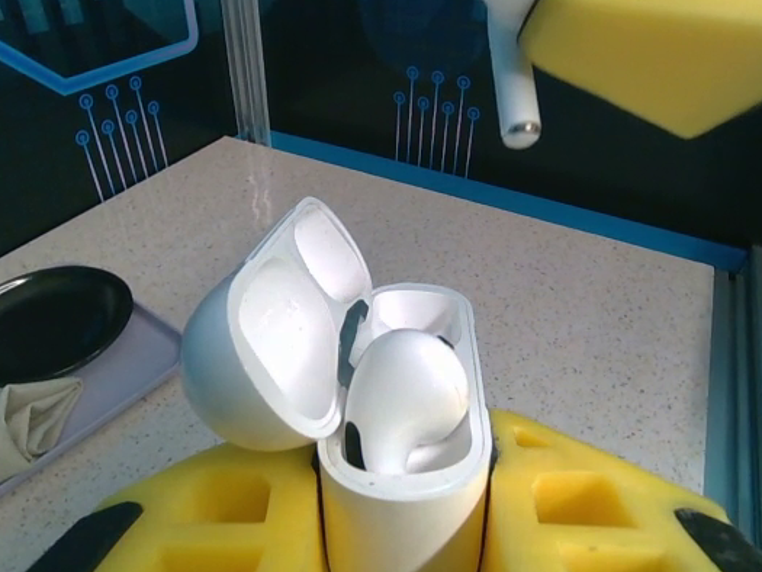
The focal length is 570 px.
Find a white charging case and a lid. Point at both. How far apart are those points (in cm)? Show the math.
White charging case: pixel (267, 370), depth ≈ 6.2 cm
Lid: pixel (292, 293), depth ≈ 7.6 cm
Gap across the image ≈ 0.7 cm
Depth gap = 7.6 - 6.2 = 1.4 cm
Distance = √(gap across the image² + depth gap²) = √(0.7² + 1.4²) = 1.6 cm
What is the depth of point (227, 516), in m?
0.07
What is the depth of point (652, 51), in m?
0.07
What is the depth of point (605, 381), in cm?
48.6
